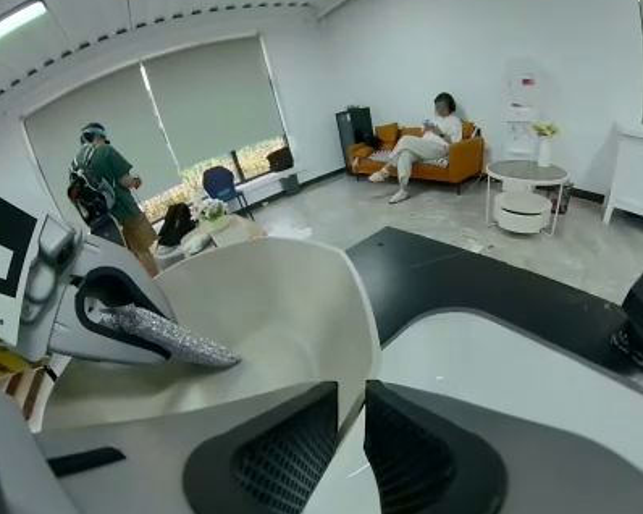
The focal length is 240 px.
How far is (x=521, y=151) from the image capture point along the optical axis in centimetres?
175.5

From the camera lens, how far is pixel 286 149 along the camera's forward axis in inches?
147.29

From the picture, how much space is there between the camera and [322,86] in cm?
360.2

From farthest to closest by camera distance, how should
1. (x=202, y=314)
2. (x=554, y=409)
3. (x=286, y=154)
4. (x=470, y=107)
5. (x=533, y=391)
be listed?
(x=286, y=154), (x=470, y=107), (x=202, y=314), (x=533, y=391), (x=554, y=409)

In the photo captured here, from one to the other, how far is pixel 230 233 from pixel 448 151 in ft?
7.061

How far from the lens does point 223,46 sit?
9.146 feet

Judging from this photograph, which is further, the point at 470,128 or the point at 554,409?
the point at 470,128

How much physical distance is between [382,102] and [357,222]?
7.014ft

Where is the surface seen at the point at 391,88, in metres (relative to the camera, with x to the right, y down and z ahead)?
(0.925, -2.358, 2.913)

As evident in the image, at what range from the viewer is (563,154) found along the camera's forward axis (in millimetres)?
1610

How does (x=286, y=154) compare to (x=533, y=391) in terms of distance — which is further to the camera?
(x=286, y=154)

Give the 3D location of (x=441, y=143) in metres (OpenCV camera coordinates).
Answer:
(1.243, -1.215, 2.251)

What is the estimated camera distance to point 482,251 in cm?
143.8

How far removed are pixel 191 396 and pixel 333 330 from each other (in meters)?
0.148

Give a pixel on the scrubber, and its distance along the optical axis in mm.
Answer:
(176,338), 185 mm

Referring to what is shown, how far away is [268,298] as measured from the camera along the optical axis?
0.808ft

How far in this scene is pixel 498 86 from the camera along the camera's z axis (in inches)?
72.62

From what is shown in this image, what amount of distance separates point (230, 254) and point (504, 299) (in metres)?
0.314
